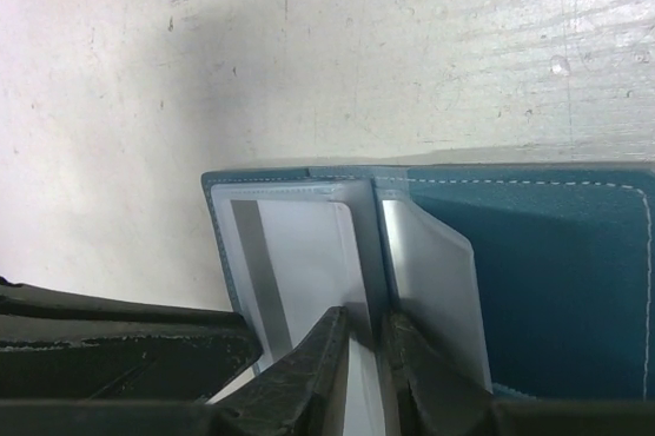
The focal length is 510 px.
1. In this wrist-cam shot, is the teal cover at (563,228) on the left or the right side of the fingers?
right
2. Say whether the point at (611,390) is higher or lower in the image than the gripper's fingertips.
lower
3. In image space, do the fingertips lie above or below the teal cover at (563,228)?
below
